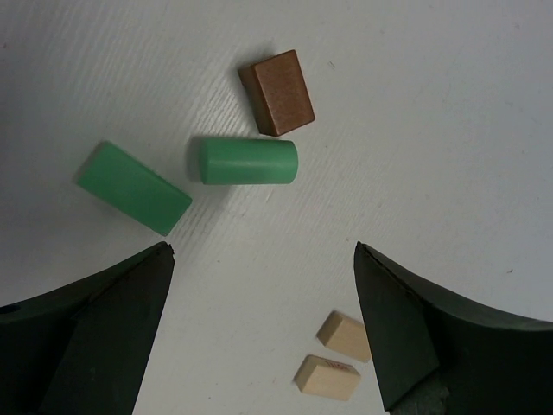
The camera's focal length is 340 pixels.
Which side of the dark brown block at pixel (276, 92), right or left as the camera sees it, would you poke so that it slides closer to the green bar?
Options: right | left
right

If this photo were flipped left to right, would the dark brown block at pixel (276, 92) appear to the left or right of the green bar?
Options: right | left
left

